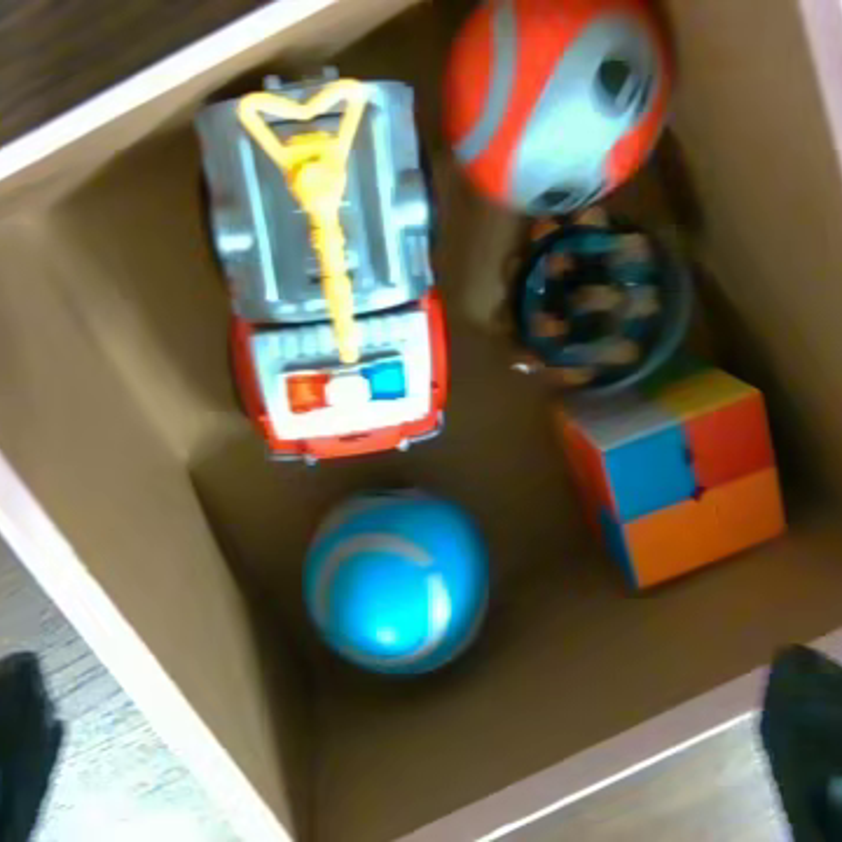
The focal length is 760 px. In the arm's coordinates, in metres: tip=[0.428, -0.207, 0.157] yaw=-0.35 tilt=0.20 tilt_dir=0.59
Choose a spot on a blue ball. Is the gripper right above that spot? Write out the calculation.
Blue ball: at (396, 569)
Where the gripper would land: (364, 439)
Offset right in the image ~ 0.010 m
Offset up in the image ~ -0.048 m
Image right, in the arm's axes = (cos(yaw), sin(yaw)) = (cos(-0.35), sin(-0.35)) = (0.939, -0.343)
Image up, in the arm's axes = (-sin(yaw), cos(yaw)) = (0.343, 0.939)
Move = offset right * image right + offset up * image up = 0.010 * (0.939, -0.343) + (-0.048) * (0.343, 0.939) = (-0.007, -0.049) m
New position = tip + move = (0.428, -0.207) + (-0.007, -0.049) = (0.421, -0.256) m
Distance to move = sqrt((-0.007)**2 + (-0.049)**2) = 0.049 m
Lined up (within 0.02 m)? 0.049 >= 0.02, so no
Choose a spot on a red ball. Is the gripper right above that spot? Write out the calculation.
Red ball: at (557, 71)
Where the gripper would land: (364, 439)
Offset right in the image ~ 0.046 m
Offset up in the image ~ 0.087 m
Image right, in the arm's axes = (cos(yaw), sin(yaw)) = (cos(-0.35), sin(-0.35)) = (0.939, -0.343)
Image up, in the arm's axes = (-sin(yaw), cos(yaw)) = (0.343, 0.939)
Move = offset right * image right + offset up * image up = 0.046 * (0.939, -0.343) + 0.087 * (0.343, 0.939) = (0.073, 0.066) m
New position = tip + move = (0.428, -0.207) + (0.073, 0.066) = (0.501, -0.141) m
Distance to move = sqrt(0.073**2 + 0.066**2) = 0.098 m
Lined up (within 0.02 m)? 0.098 >= 0.02, so no
